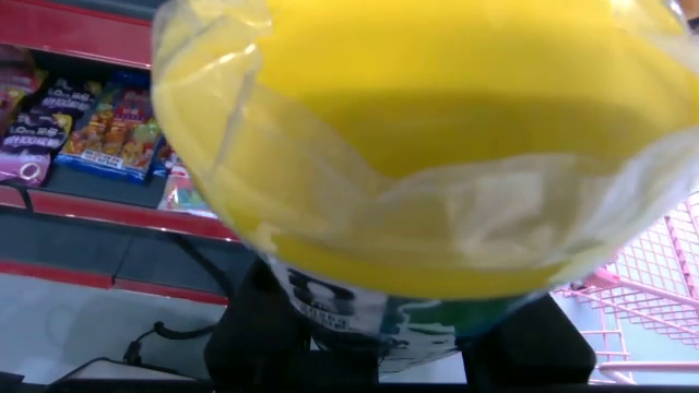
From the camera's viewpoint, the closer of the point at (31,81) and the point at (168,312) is the point at (31,81).
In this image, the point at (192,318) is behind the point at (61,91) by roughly 10.7 in.
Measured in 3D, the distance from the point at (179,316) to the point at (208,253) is 7.4 in.
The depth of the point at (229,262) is 39.8 in.
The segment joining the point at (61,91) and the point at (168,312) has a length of 24.0 in.
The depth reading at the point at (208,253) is 39.9 in.
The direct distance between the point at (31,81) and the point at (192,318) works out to 26.4 in.
